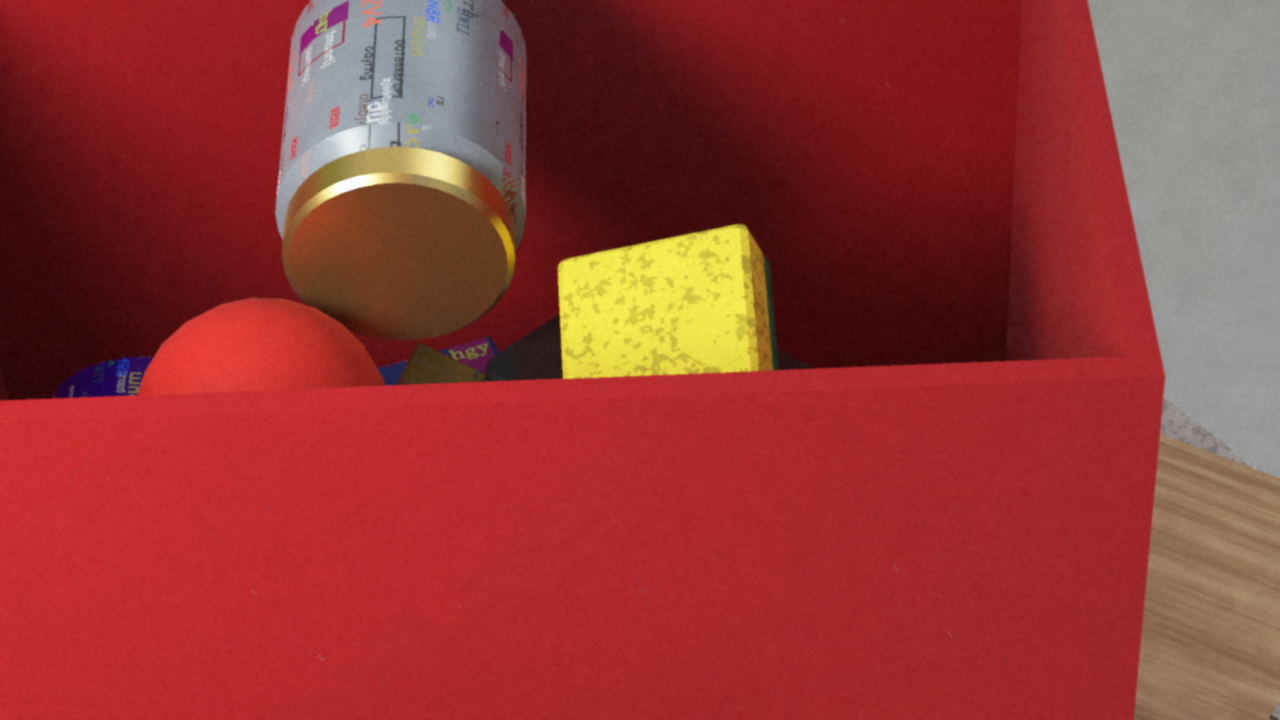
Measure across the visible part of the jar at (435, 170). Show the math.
True span ≈ 7.2 cm
Endpoints: (279, 169), (525, 171)
Span in the image = √((525 - 279)² + (171 - 169)²) = 246 px
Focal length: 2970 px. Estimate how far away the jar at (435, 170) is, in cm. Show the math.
Distance from the camera = focal length · true span / span in the image = 2970 · 7.2 / 246 = 86.9 cm
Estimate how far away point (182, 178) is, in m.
1.02
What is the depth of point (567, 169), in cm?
101.6
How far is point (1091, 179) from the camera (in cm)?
80.9
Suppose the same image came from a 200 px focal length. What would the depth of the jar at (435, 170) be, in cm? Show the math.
Distance from the camera = focal length · true span / span in the image = 200 · 7.2 / 246 = 5.9 cm
